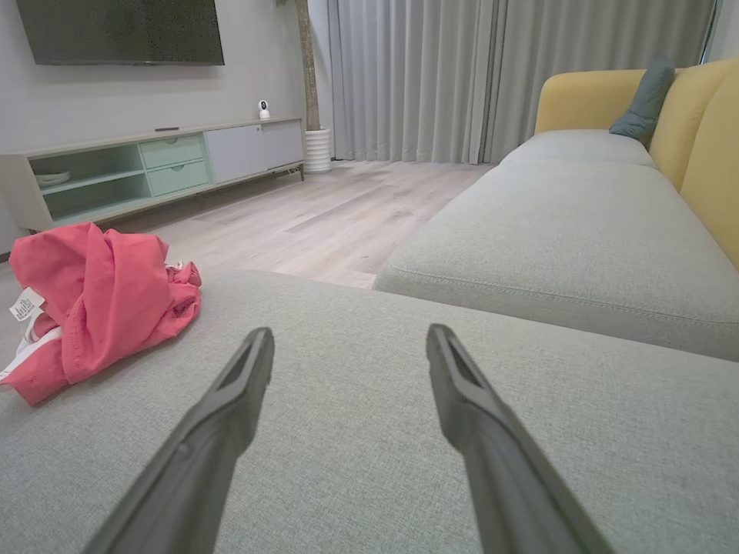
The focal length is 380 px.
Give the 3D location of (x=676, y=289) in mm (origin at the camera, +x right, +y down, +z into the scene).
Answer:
(417, 18, 531)

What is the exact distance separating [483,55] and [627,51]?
3.456 feet

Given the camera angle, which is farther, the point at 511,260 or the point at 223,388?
the point at 511,260

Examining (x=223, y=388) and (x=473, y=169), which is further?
(x=473, y=169)

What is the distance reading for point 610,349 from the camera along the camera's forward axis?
36.8 cm

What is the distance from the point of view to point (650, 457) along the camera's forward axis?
0.787ft

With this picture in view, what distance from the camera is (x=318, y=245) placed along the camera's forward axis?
5.903 feet

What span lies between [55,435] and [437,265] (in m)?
0.545

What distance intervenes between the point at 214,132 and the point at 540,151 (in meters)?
1.893

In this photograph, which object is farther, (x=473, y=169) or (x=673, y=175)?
(x=473, y=169)

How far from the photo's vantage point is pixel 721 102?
1061 millimetres

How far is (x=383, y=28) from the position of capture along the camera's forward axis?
366.2cm

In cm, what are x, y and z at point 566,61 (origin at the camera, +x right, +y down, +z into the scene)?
(154.6, -168.7, 315.8)

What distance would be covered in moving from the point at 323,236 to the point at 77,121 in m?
1.529

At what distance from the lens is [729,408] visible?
283mm

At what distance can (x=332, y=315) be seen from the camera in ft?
1.446

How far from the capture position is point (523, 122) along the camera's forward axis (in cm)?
344.3
